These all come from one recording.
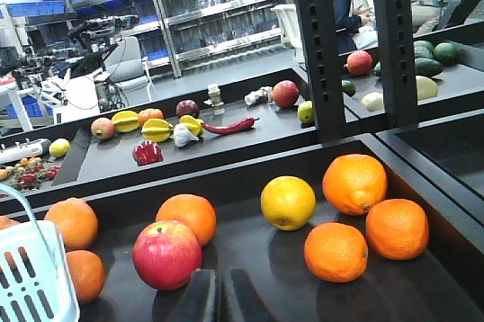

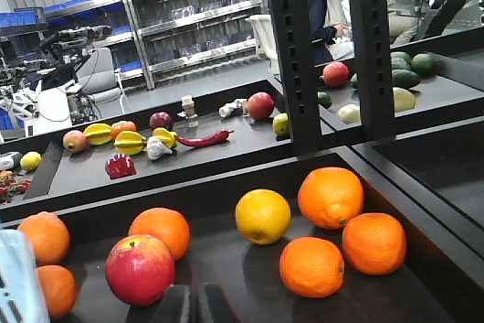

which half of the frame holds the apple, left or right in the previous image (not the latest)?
left

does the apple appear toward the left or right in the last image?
left

